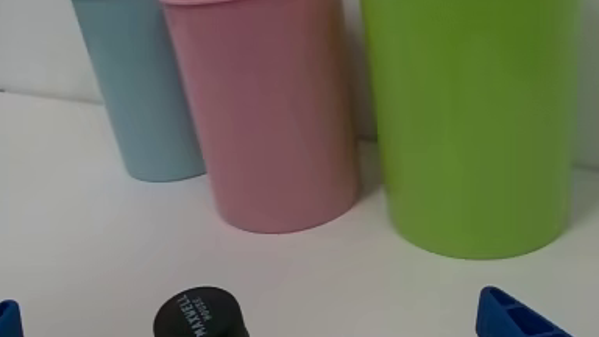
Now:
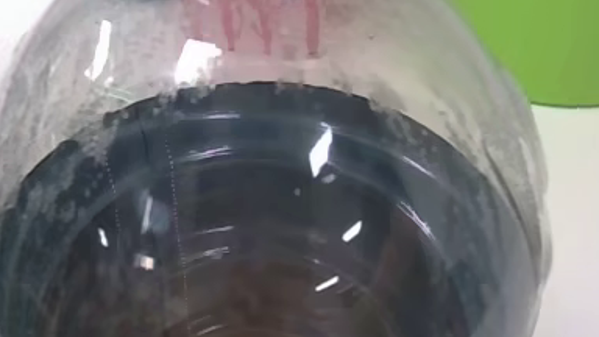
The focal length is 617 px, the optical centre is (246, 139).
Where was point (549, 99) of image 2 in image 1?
[482, 255]
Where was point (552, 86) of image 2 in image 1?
[481, 246]
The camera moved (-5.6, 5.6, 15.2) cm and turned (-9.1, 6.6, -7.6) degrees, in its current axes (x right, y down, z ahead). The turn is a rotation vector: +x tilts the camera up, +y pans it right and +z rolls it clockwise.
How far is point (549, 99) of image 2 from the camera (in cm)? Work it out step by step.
In image 1: (482, 255)
Lens distortion: small
Without the rotation = (482, 255) rotated by (9.1, -6.6, 7.6) degrees = (390, 177)
Shift in x = 390 − 549 = -159 px
Pixels from centre = 390 − 246 = 144 px
Depth = (focal length × move right − pixels from centre × move ahead) ÷ shift = (617 × (-5.6) − 144 × 15.2) ÷ (-159) = (-3455.2 − 2188.8) ÷ (-159) = -5644 ÷ (-159) = 35.5 cm
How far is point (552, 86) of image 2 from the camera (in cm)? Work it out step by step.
In image 1: (481, 246)
Lens distortion: small
Without the rotation = (481, 246) rotated by (9.1, -6.6, 7.6) degrees = (391, 169)
Shift in x = 391 − 552 = -161 px
Pixels from centre = 391 − 246 = 145 px
Depth = (focal length × move right − pixels from centre × move ahead) ÷ shift = (617 × (-5.6) − 145 × 15.2) ÷ (-161) = (-3455.2 − 2204) ÷ (-161) = -5659.2 ÷ (-161) = 35.2 cm
